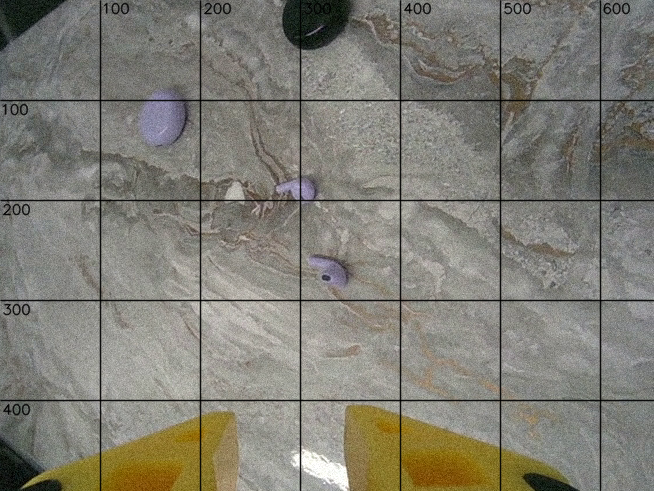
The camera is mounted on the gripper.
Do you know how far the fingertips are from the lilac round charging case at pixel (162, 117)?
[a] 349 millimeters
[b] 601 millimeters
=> [a] 349 millimeters
